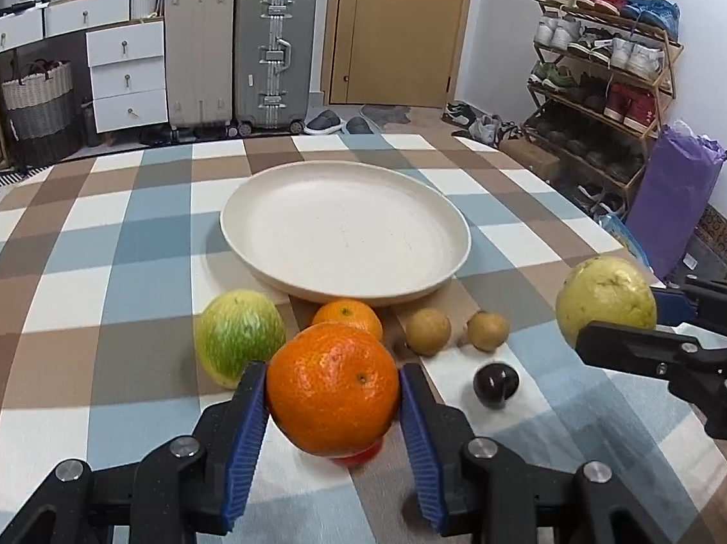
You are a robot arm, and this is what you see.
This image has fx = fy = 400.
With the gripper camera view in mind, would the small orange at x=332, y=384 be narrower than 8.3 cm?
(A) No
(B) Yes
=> B
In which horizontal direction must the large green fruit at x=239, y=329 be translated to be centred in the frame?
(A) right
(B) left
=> A
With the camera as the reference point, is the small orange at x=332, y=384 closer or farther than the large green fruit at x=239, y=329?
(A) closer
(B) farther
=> A
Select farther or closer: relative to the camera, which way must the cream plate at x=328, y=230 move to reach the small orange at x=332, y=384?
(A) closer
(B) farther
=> A
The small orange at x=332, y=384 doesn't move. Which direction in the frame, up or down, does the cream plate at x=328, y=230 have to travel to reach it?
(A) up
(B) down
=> B
